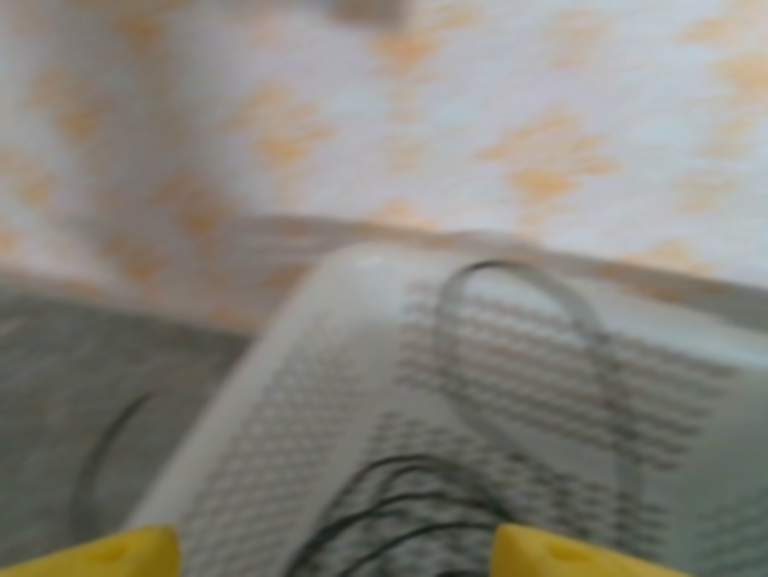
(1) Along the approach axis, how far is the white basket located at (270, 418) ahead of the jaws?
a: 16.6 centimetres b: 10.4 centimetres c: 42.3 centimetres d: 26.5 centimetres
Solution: a
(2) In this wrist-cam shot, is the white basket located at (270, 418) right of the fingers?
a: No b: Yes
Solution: a
